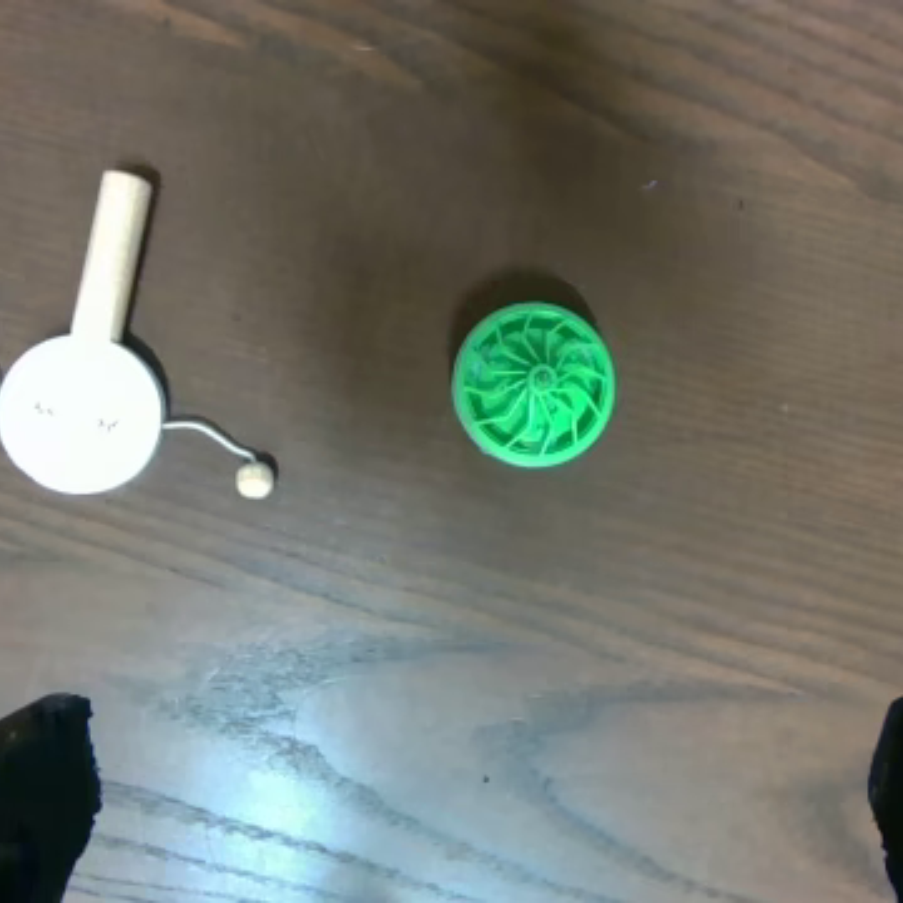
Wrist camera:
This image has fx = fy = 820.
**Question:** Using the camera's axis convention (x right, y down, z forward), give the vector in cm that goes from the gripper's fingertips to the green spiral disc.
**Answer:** 2.0, -5.7, 15.7

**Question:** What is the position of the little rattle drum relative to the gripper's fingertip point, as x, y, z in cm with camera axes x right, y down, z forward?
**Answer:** -12.4, -5.2, 16.2

